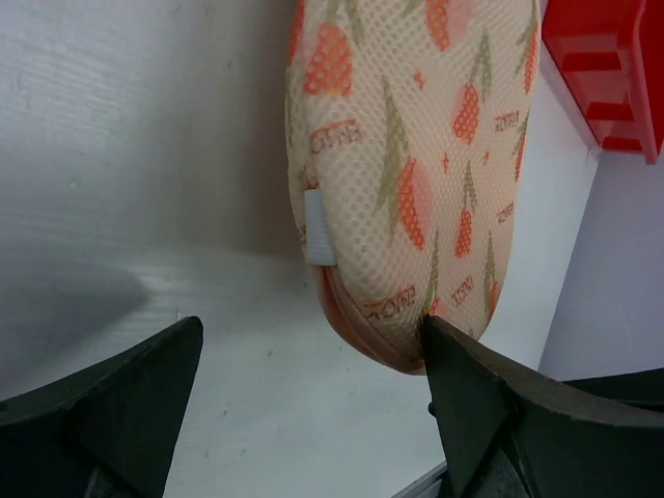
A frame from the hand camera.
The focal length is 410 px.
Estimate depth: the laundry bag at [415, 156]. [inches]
It's 5.3in away.
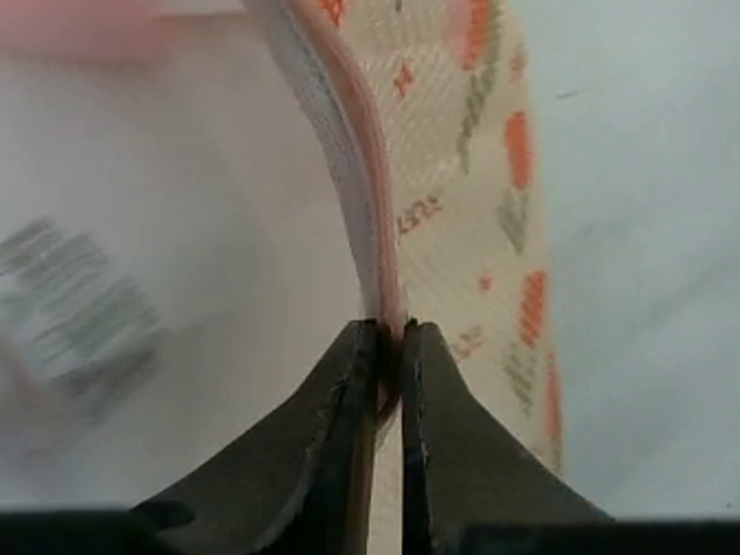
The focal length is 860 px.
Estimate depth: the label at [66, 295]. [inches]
It's 8.8in away.
